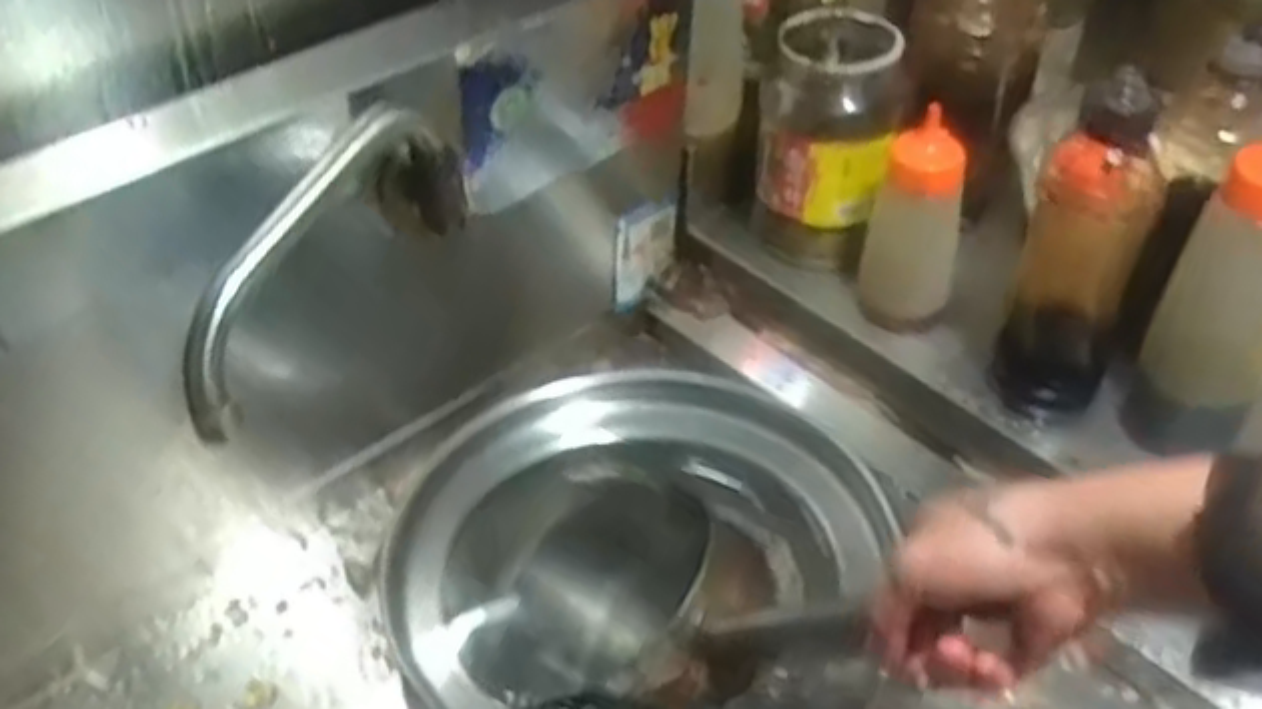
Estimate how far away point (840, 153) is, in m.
0.85
